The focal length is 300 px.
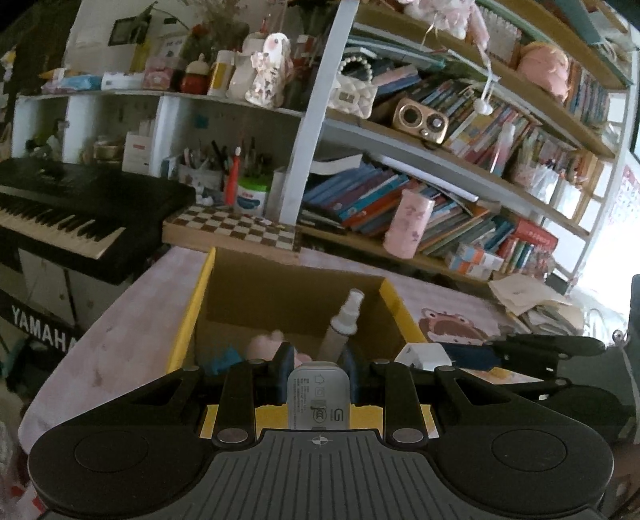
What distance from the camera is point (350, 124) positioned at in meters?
0.639

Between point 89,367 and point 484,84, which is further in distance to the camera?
point 484,84

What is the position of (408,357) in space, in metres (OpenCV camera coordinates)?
(0.058, 0.055, 0.191)

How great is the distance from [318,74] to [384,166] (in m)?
0.299

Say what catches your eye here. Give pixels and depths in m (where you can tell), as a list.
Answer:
- pink plush (264, 344): 0.308 m
- clear spray bottle (343, 324)
- pink tumbler (410, 222): 0.702 m
- chessboard box (236, 230): 0.586 m
- open cardboard box (200, 288): 0.281 m
- gold radio (420, 120): 0.606 m

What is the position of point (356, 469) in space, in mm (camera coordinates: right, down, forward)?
(7, 38, 49)

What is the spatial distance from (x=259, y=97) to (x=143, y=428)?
66.0cm

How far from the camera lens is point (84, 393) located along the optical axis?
22.9 cm

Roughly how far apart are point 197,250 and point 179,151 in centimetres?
47.1

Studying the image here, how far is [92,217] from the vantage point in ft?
1.673

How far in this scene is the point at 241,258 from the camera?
0.362 meters

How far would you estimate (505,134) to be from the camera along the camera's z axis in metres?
0.630

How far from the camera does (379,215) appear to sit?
0.776m

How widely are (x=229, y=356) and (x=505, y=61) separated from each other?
0.946 metres

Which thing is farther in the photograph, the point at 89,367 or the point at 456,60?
the point at 456,60

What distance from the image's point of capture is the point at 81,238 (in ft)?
1.462

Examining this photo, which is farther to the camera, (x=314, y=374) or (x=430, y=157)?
(x=430, y=157)

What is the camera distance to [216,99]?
0.620 meters
